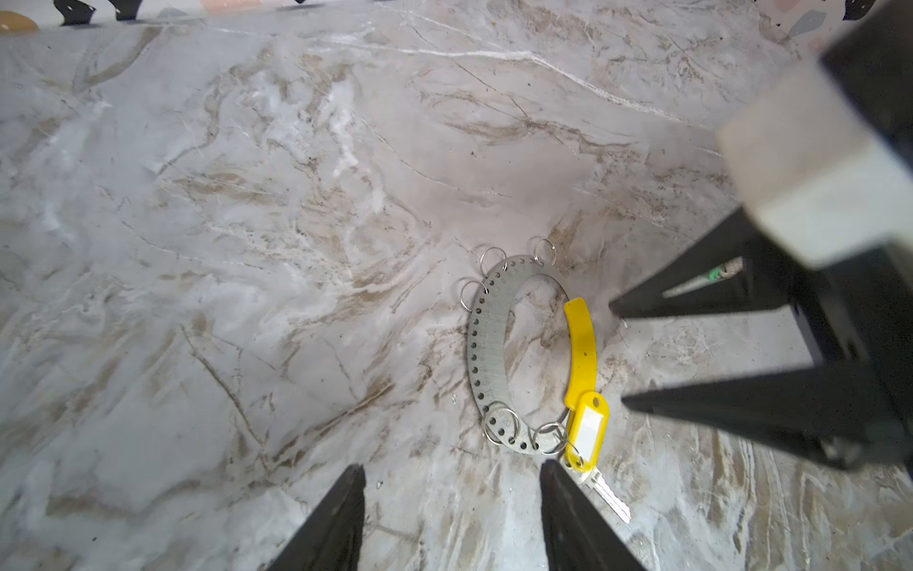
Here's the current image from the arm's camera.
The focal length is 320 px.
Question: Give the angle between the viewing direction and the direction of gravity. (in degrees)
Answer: 27 deg

